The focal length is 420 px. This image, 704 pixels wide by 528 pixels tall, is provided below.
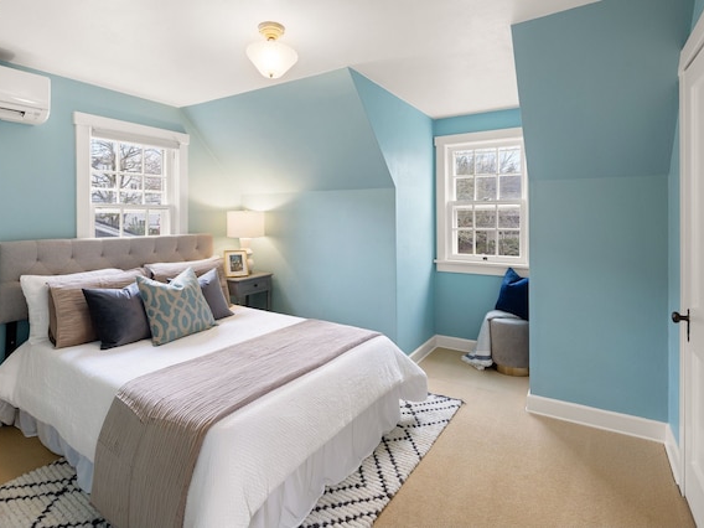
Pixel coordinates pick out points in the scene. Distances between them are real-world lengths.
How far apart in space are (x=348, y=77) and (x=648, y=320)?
252cm

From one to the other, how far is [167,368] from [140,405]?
1.12ft

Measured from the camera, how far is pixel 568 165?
282 cm

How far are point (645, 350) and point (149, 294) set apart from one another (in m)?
3.17

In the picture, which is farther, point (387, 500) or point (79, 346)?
point (79, 346)

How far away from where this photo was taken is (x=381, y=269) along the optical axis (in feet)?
12.3

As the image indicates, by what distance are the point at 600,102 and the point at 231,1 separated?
209 centimetres

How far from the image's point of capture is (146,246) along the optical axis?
3461 millimetres

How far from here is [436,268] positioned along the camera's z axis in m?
4.52

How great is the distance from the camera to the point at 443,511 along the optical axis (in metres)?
2.03

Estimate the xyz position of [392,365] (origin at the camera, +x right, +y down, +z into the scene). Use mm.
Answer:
(246, 624, 2619)

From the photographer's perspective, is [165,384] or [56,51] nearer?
[165,384]

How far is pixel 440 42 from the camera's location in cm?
256

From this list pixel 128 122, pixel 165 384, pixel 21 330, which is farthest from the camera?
pixel 128 122

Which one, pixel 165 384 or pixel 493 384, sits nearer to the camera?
pixel 165 384

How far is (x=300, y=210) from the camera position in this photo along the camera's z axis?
4.21m

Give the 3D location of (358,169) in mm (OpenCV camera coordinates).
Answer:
(55, -819, 3656)

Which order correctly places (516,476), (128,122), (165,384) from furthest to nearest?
(128,122), (516,476), (165,384)

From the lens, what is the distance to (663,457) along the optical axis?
250 cm

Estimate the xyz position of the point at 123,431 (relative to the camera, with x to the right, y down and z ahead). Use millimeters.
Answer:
(-985, 723, 1787)

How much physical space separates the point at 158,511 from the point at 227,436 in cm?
38

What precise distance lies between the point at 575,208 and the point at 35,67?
3.83m

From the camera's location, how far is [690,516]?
2006 mm
